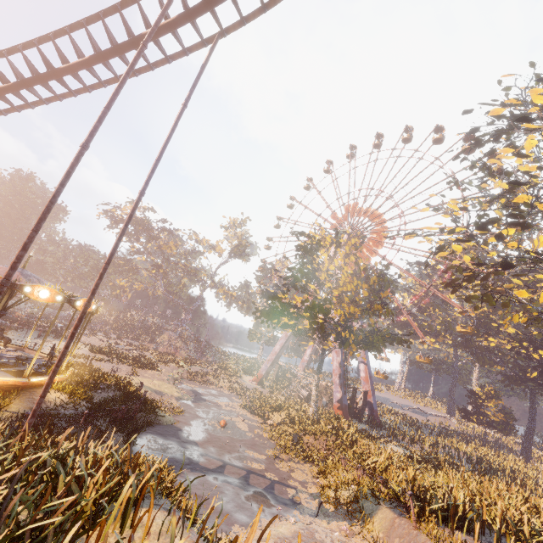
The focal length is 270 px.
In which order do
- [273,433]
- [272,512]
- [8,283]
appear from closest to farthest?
[8,283] < [272,512] < [273,433]

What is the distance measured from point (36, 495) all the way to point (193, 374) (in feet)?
102

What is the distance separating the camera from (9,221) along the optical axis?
71688mm

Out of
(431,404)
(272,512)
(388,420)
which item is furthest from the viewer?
(431,404)

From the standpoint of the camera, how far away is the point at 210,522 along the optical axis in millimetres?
9008

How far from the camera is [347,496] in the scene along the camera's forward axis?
12.0 metres

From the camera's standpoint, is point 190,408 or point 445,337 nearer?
point 190,408

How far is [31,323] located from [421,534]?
40409 millimetres

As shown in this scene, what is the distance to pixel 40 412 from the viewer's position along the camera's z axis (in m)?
9.77

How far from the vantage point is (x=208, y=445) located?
15.0 meters

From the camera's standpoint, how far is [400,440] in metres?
28.3

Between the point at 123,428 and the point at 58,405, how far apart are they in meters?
3.06

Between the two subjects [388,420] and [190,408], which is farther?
[388,420]

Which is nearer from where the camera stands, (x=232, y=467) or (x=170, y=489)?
(x=170, y=489)

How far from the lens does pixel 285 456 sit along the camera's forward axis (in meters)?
16.7

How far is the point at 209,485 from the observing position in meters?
11.1

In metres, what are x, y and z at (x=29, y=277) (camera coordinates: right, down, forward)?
(-11.49, 0.26, 12.88)

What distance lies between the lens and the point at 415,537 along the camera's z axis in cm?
920

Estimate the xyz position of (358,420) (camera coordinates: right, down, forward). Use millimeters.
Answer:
(10991, 18818, 34312)

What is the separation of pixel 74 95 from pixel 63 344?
2439cm

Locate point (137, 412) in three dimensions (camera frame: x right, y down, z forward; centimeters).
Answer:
(-721, 758, 1456)

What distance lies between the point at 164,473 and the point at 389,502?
30.2 feet

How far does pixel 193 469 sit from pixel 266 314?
609 inches
